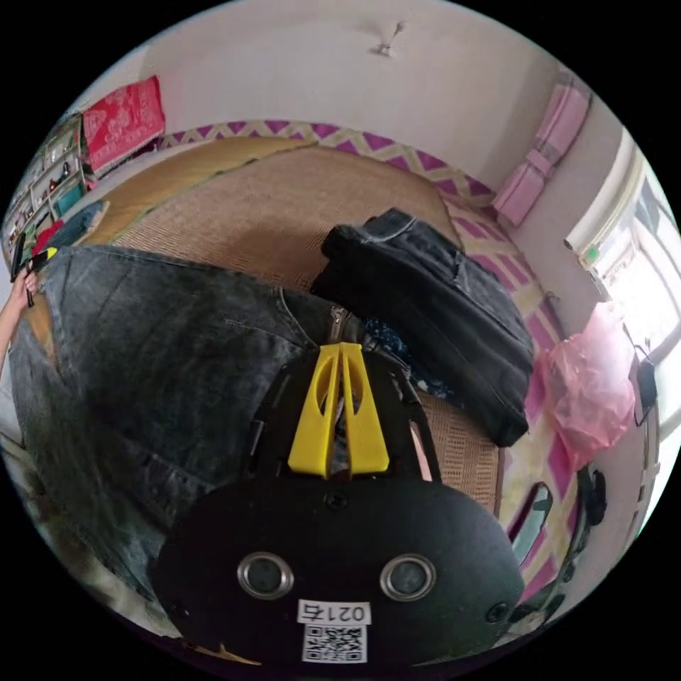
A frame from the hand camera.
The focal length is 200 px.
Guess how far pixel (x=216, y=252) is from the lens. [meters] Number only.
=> 0.445
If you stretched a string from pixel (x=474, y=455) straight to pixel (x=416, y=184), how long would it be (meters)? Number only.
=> 1.810
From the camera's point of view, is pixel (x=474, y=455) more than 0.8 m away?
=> no
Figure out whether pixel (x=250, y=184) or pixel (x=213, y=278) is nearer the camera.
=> pixel (x=213, y=278)
